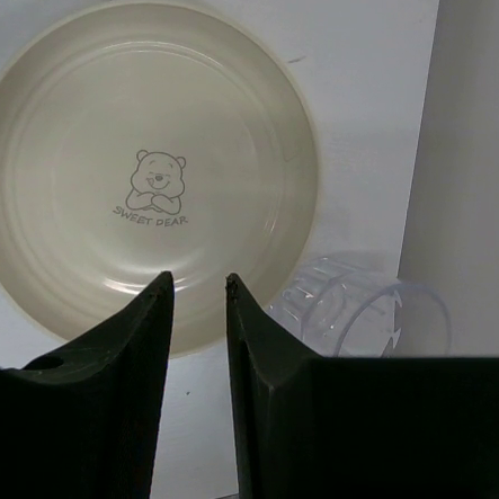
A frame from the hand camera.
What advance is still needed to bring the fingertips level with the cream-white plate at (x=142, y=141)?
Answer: Close to 11.9 centimeters.
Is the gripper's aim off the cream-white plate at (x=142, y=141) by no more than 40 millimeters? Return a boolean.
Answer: false
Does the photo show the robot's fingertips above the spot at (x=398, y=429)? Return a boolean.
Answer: True.
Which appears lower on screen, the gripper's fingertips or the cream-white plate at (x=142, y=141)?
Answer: The gripper's fingertips are lower in the camera image.
